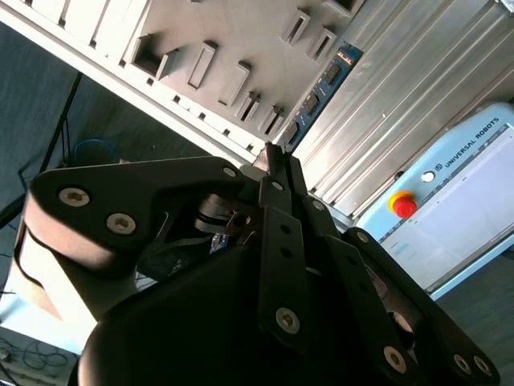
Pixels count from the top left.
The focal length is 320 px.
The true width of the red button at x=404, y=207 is 30 millimetres.
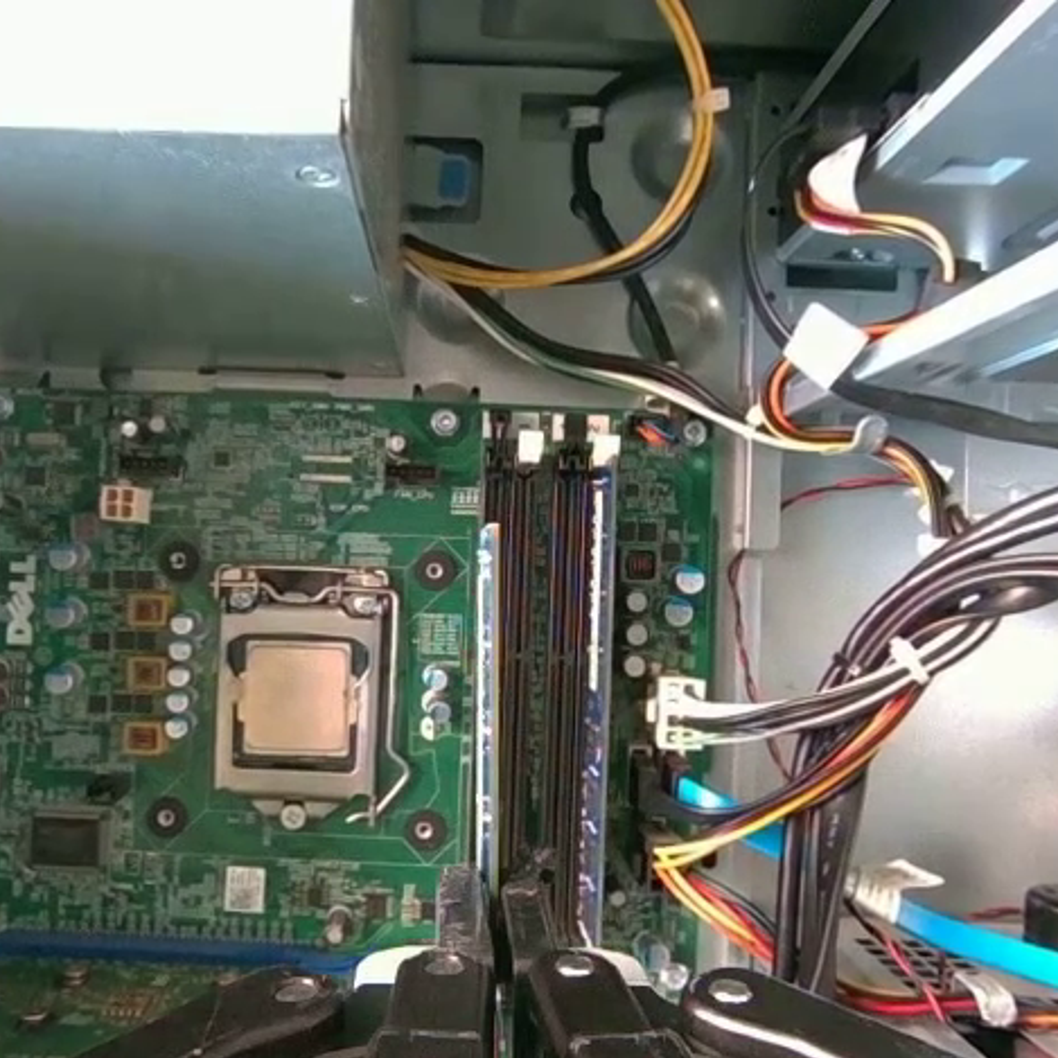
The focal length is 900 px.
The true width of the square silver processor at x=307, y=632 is 50 millimetres.
